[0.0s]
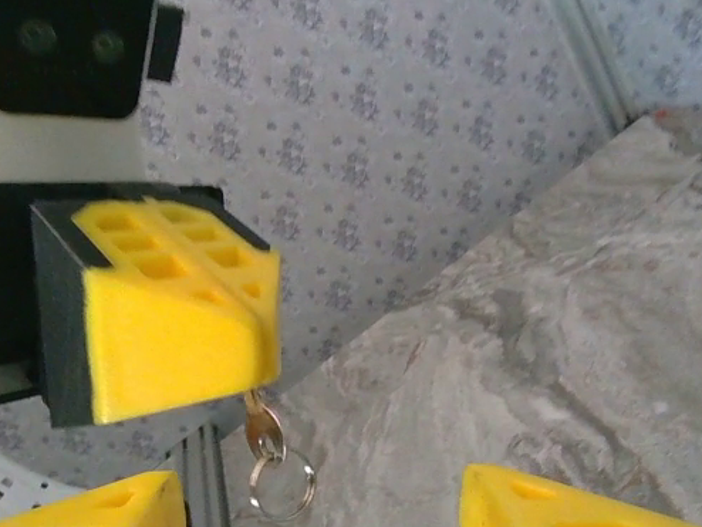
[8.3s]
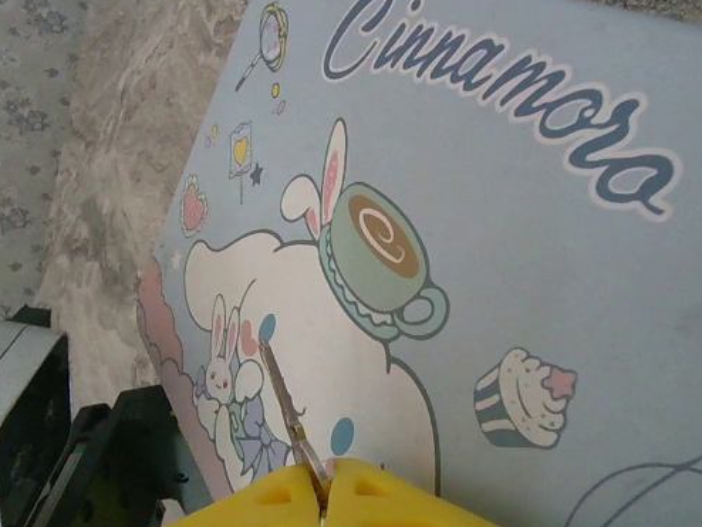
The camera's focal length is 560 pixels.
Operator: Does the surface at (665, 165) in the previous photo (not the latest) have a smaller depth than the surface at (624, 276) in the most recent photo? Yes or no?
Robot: no
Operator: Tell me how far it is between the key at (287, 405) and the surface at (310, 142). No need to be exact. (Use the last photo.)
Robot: approx. 2 in
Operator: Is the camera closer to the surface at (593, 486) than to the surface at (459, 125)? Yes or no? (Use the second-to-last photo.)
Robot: yes
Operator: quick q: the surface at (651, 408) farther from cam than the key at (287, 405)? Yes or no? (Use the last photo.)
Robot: no
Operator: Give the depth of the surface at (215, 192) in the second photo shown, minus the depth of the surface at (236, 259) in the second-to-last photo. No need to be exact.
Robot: 1 in
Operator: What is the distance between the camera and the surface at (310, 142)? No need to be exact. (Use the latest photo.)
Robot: approx. 5 in
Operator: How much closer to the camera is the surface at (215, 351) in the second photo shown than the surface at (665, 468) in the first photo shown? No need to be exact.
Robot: 9 in
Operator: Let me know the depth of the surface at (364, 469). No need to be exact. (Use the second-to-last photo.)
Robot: approx. 20 in
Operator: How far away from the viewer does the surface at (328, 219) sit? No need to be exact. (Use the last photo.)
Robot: approx. 4 in
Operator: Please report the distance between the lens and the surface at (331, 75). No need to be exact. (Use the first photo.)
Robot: approx. 27 in
